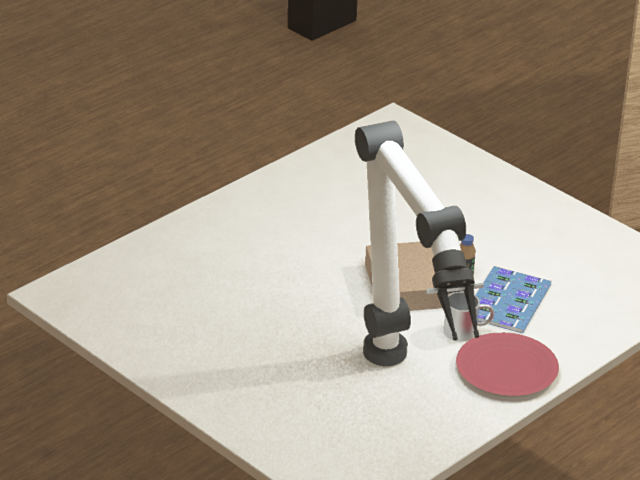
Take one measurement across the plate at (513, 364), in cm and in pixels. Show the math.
True size ≈ 22.7 cm
Edges: (456, 364), (558, 364)
Size in pixels = 558 - 456 = 102 px
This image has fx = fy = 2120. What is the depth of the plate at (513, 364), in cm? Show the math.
Distance from the camera = focal length · true size / size in pixels = 2120 · 22.7 / 102 = 471.8 cm
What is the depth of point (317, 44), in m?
7.128
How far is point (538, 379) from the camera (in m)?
4.651
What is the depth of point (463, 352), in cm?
471.5
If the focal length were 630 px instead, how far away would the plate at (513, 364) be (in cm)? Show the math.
Distance from the camera = focal length · true size / size in pixels = 630 · 22.7 / 102 = 140.2 cm
